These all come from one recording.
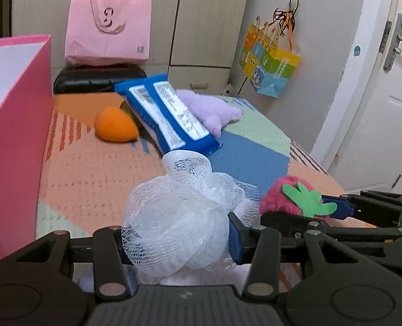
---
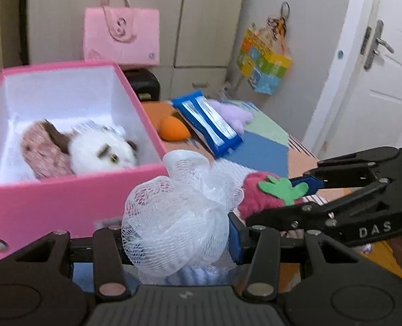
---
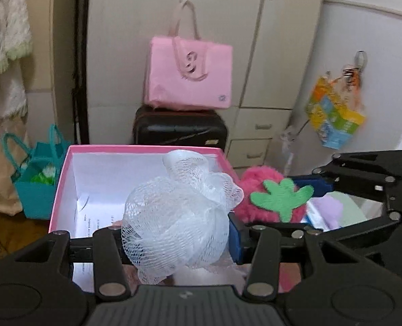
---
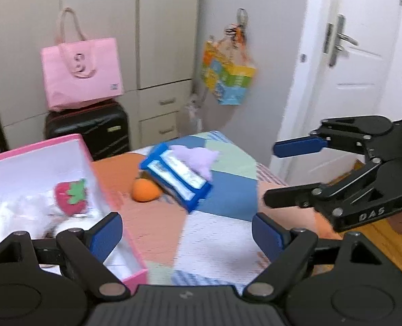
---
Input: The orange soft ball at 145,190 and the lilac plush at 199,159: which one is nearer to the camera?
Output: The orange soft ball.
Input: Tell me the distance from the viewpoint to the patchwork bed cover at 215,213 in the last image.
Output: 439 millimeters.
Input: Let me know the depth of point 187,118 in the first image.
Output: 299 millimeters.
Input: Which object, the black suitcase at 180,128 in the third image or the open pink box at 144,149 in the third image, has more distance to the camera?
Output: The black suitcase.
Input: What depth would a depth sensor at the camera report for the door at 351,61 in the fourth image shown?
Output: 940 millimeters.
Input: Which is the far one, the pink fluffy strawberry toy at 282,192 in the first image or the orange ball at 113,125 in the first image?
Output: The orange ball.
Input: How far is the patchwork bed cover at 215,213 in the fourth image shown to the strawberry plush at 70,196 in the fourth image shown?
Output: 246 millimeters.
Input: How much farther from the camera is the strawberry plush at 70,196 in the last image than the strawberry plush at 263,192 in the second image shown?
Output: 170 millimeters.
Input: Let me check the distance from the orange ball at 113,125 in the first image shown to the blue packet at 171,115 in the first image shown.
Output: 69 millimeters.
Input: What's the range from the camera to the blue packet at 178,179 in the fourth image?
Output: 450 millimeters.
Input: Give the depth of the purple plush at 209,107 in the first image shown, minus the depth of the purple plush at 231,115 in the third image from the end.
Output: -139 millimeters.
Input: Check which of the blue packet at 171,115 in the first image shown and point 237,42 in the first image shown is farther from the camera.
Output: Point 237,42 in the first image shown.
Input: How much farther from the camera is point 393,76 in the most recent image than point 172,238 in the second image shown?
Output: 1086 millimeters.
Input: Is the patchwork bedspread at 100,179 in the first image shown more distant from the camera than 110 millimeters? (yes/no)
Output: Yes.
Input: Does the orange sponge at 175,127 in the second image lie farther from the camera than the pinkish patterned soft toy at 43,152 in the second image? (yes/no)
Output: Yes.
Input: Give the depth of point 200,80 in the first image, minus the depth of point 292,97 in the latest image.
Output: 315 millimeters.
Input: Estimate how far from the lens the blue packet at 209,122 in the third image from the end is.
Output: 430 millimeters.
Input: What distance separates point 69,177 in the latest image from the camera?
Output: 430 millimeters.
